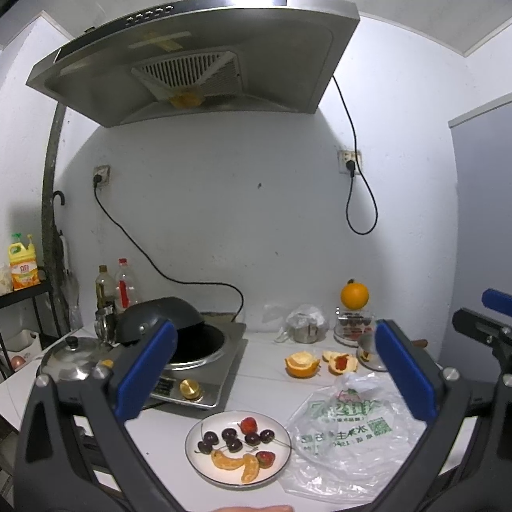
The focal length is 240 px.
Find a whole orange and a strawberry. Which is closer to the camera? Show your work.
Whole orange: at (354, 296), depth ~ 72.6 cm
Strawberry: at (342, 362), depth ~ 60.0 cm
Depths: 60.0 < 72.6
Closer to the camera: strawberry
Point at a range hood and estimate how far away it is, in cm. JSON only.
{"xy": [197, 59], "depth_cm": 49.2}
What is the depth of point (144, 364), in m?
0.079
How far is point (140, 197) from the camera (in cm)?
81.1
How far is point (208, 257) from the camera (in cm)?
84.7
